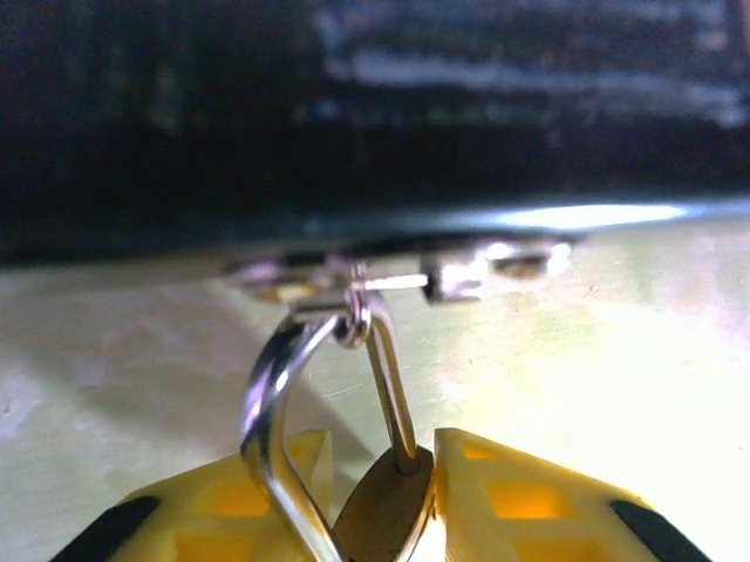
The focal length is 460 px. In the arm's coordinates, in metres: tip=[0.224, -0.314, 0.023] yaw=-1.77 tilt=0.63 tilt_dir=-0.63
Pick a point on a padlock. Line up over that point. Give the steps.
Padlock: at (379, 516)
Spot straight below the gripper: (365, 411)
Offset right in the image ~ -0.003 m
Offset up in the image ~ -0.016 m
Image right, in the arm's axes = (cos(yaw), sin(yaw)) = (cos(-1.77), sin(-1.77)) = (-0.198, -0.980)
Image up, in the arm's axes = (-sin(yaw), cos(yaw)) = (0.980, -0.198)
Move = offset right * image right + offset up * image up = -0.003 * (-0.198, -0.980) + (-0.016) * (0.980, -0.198) = (-0.015, 0.006) m
New position = tip + move = (0.224, -0.314) + (-0.015, 0.006) = (0.209, -0.308) m
Distance to move = sqrt((-0.015)**2 + 0.006**2) = 0.016 m
Already lined up (within 0.02 m)? 0.016 < 0.02, so yes
